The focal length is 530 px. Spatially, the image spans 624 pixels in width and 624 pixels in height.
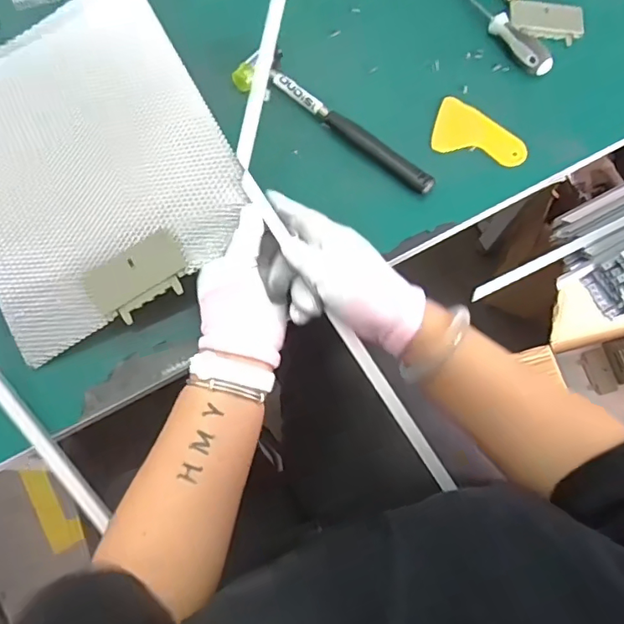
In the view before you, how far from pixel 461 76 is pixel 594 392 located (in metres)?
0.741

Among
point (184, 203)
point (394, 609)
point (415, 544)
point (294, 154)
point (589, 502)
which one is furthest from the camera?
point (294, 154)

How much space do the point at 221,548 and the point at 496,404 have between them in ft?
0.810

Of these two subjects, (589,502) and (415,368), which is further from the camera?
(415,368)

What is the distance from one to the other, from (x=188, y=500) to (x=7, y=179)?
34.6cm

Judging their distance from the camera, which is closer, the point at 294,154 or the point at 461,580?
the point at 461,580

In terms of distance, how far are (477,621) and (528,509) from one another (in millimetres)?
85

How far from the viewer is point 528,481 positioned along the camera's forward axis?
43.5 centimetres

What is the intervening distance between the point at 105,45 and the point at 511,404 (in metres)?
0.505

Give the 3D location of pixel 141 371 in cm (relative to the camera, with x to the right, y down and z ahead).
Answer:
(-15.5, 5.4, 48.5)

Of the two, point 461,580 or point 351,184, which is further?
point 351,184

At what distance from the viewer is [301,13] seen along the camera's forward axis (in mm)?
607

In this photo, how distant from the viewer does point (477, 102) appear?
1.936 ft

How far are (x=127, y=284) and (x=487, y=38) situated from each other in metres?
0.485

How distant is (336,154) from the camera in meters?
0.559

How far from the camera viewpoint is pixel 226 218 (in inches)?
18.23

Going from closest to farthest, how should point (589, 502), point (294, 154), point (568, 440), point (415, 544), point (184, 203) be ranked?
point (415, 544) → point (589, 502) → point (568, 440) → point (184, 203) → point (294, 154)

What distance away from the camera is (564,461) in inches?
16.70

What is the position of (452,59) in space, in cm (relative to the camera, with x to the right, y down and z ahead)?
(16.1, -28.8, 60.0)

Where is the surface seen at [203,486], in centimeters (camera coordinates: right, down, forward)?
(-7.8, 12.5, 38.2)

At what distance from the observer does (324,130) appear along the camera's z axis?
1.831 ft

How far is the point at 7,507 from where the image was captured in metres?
1.076

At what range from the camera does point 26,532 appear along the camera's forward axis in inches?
42.43
